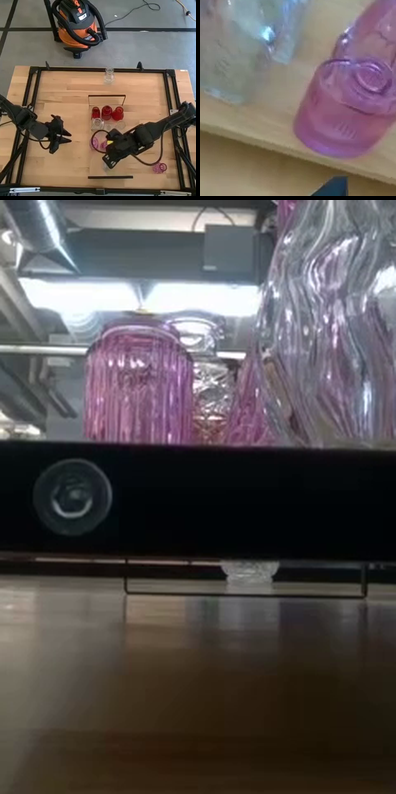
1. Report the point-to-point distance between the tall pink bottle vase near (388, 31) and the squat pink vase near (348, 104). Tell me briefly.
Looks like 0.076 metres.
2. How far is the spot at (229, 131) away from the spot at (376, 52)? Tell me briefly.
About 0.126 metres.
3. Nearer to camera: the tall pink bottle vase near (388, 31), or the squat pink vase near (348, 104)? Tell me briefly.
The squat pink vase is closest.
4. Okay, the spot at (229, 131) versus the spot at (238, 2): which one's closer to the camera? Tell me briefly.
It's the spot at (238, 2).
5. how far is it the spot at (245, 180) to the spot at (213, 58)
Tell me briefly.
Roughly 0.112 metres.
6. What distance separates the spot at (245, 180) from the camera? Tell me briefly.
About 0.290 metres.
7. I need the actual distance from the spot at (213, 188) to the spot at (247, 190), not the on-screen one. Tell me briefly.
They're about 0.026 metres apart.
